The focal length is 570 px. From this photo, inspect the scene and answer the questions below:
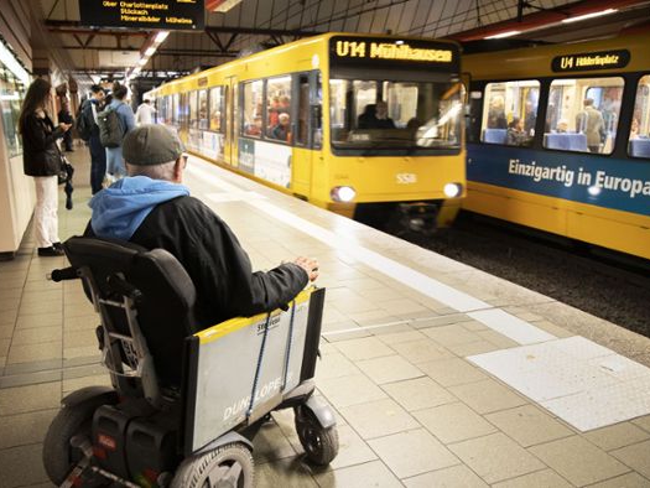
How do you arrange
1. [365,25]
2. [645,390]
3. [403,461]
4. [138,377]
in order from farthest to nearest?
[365,25], [645,390], [403,461], [138,377]

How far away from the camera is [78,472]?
222cm

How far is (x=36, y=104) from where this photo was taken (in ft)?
18.1

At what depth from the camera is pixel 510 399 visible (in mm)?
3333

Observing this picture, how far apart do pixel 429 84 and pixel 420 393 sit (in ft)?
17.7

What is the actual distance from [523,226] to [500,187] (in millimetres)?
760

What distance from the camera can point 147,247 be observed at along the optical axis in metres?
1.99

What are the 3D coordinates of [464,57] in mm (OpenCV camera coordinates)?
(2458, -3281, 10053)

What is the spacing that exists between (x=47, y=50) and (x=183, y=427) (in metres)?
21.2

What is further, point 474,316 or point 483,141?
point 483,141

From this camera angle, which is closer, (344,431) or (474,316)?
(344,431)

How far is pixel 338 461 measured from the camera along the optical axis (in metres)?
2.73

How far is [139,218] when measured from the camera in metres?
1.99

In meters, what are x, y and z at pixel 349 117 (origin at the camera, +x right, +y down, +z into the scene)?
(0.32, -1.68, 7.50)

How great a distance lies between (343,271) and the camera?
5.59m

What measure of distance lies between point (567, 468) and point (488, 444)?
0.37 meters

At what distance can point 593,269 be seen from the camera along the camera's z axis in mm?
7630

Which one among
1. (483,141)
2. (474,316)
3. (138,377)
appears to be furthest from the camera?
(483,141)

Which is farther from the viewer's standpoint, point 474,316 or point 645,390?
point 474,316

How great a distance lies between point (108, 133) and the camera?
7721mm

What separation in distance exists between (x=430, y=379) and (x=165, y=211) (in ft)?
7.14

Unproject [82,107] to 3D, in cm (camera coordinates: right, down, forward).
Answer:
(-401, -226, 923)

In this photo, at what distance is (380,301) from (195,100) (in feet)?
40.2
